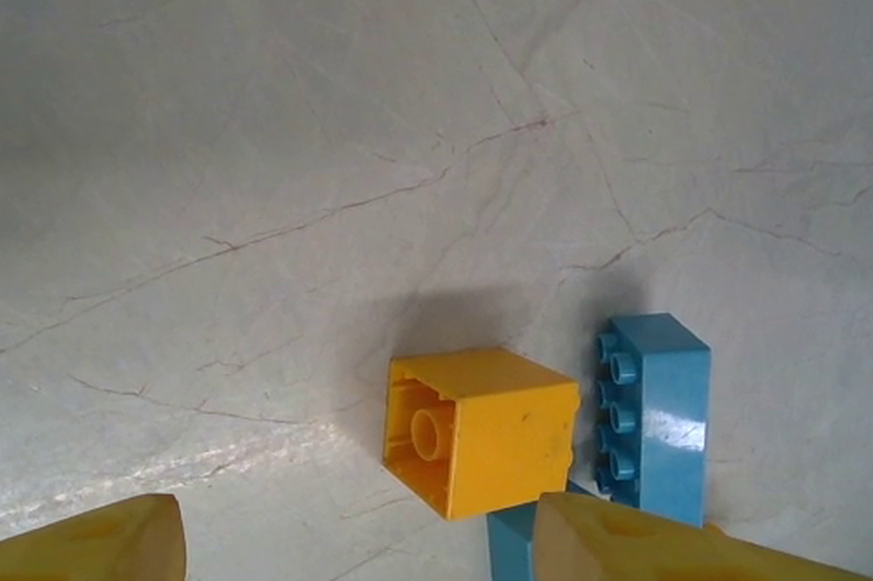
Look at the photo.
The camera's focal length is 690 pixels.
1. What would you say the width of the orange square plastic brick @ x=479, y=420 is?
49 millimeters.
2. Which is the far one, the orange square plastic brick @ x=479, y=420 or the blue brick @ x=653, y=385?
The blue brick.
